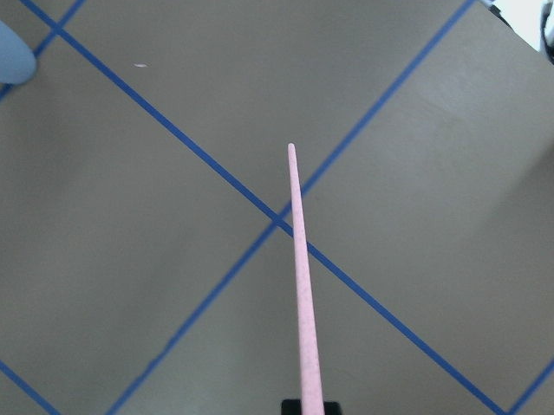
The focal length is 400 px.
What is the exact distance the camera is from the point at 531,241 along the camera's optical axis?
1.739ft

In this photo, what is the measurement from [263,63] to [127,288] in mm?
355

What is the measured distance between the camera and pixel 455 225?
532 millimetres

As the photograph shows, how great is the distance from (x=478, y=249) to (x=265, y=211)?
0.939ft

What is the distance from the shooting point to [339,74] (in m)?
0.537

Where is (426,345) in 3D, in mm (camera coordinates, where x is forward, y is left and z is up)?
(532, -198, -183)

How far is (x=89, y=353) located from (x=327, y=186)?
392 millimetres

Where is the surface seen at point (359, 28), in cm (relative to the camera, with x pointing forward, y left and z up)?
(53.7, -11.0, 24.1)

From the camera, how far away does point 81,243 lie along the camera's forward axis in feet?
1.780

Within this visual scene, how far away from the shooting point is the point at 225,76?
53.9 cm

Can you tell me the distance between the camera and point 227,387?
1.761ft

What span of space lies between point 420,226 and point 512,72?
0.240 metres

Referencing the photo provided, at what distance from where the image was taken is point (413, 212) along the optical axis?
0.533 meters

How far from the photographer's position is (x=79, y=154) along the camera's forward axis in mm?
543

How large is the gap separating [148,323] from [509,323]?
1.577 ft

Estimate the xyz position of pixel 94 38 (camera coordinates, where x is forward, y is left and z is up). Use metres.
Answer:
(0.543, 0.247, 0.230)

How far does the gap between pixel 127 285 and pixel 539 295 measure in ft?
1.806

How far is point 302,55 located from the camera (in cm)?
53.8
